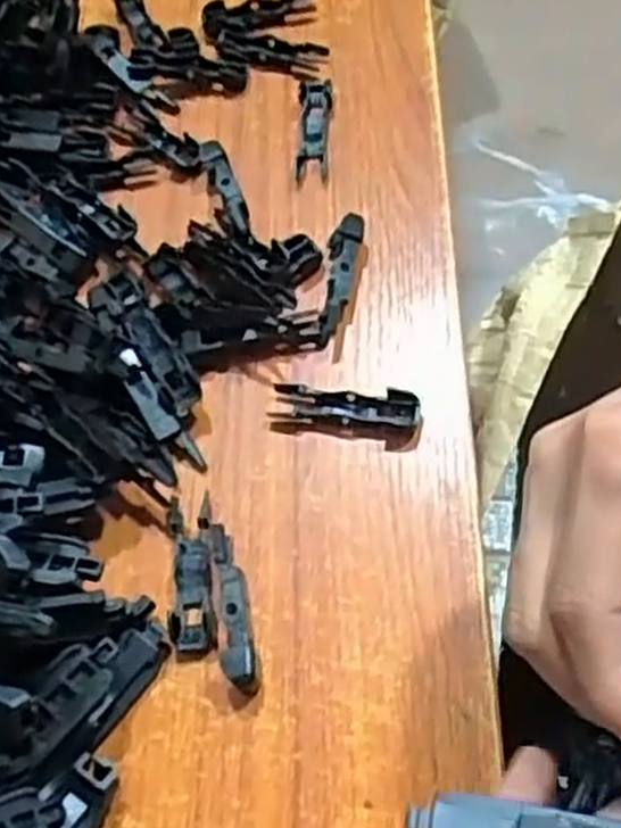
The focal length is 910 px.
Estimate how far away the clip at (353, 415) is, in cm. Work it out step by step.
Opposite edges: (273, 399), (422, 422)
Actual size ≈ 5.5 cm
Size in the image = √((422 − 273)² + (422 − 399)²) = 151 px
Depth = focal length × actual size ÷ size in the image = 910 × 5.5 ÷ 151 = 33.1 cm
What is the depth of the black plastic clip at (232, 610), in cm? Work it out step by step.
Opposite edges: (218, 523), (244, 694)
Actual size ≈ 5.7 cm
Size in the image = √((244 − 218)² + (694 − 523)²) = 173 px
Depth = focal length × actual size ÷ size in the image = 910 × 5.7 ÷ 173 = 30.0 cm
